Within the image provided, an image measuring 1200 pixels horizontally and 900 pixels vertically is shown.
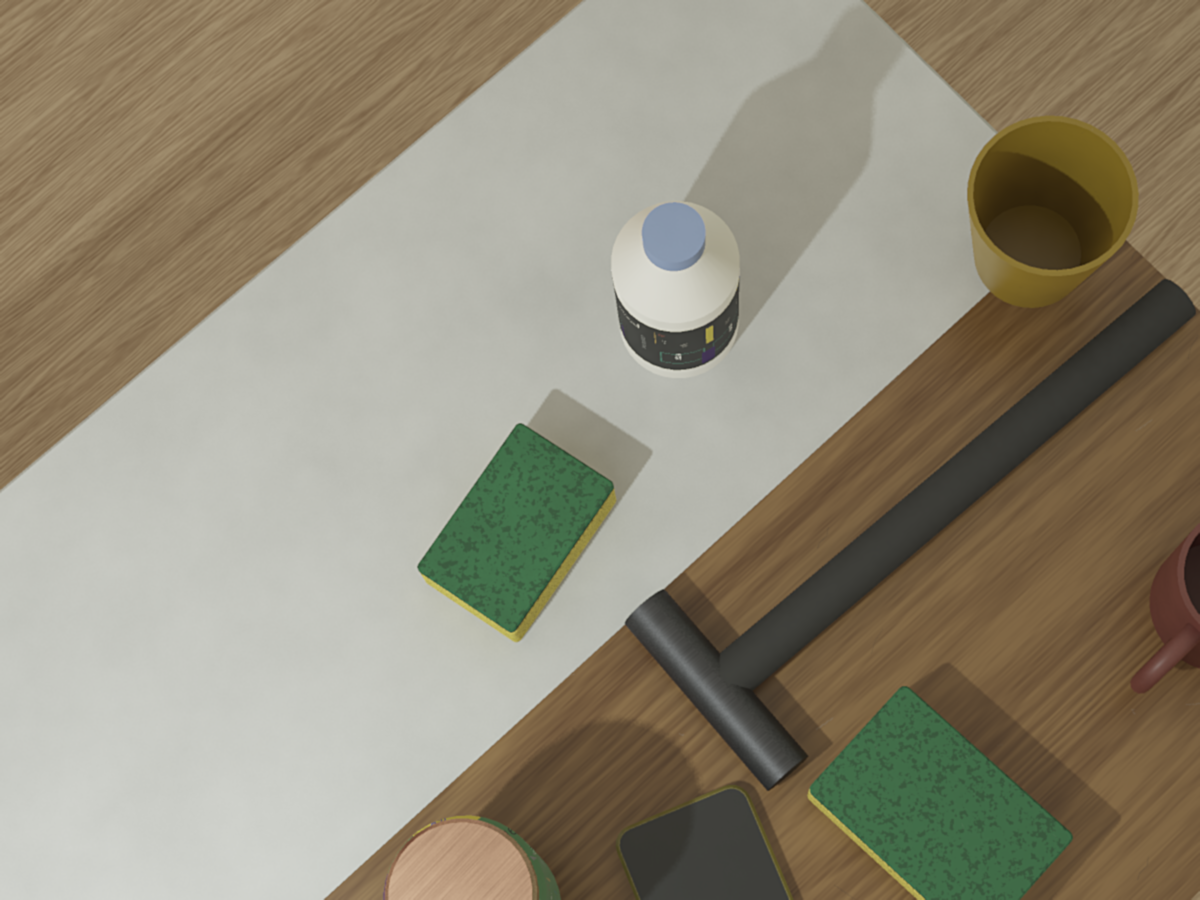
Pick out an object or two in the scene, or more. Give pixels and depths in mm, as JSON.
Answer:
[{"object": "cup", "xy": [1048, 208], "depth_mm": 1235}, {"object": "bottle", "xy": [677, 288], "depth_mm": 1121}]

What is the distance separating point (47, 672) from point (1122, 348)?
57.4 cm

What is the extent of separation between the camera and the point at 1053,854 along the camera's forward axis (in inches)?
44.40

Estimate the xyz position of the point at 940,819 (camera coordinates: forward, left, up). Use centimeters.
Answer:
(113.5, -16.4, -17.8)

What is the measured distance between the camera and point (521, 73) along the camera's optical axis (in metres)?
1.28

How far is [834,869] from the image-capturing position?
1.16m

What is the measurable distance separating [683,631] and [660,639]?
0.040 feet

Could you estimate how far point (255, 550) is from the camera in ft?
3.99

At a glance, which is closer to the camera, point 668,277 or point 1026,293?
point 668,277

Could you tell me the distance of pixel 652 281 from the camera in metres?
1.12

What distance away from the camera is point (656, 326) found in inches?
45.11

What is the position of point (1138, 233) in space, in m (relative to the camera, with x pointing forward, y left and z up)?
(1.968, -0.451, 0.181)

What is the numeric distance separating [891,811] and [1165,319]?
28.9 cm

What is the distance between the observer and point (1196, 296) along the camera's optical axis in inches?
76.85

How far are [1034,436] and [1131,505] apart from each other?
0.06m

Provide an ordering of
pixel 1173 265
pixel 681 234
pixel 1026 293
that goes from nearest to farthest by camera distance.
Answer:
pixel 681 234
pixel 1026 293
pixel 1173 265

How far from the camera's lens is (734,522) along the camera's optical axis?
1.21 meters

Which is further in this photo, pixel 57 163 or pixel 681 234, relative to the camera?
pixel 57 163
